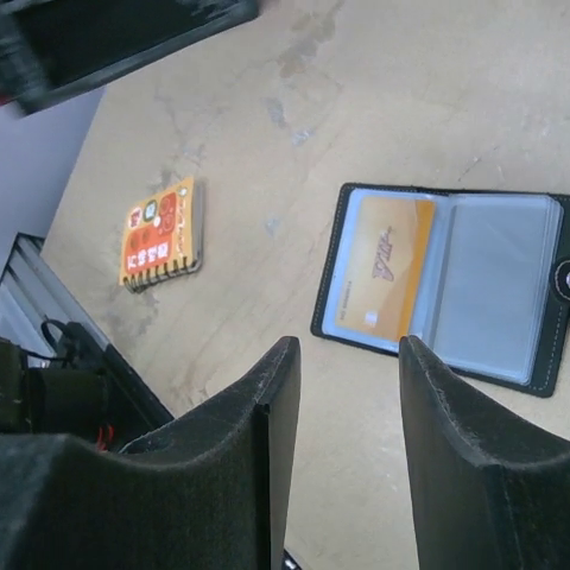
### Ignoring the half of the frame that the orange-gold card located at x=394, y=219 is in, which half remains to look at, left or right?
left

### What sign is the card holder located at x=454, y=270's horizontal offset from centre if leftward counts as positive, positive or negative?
negative

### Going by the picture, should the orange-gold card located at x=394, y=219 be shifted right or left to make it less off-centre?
left

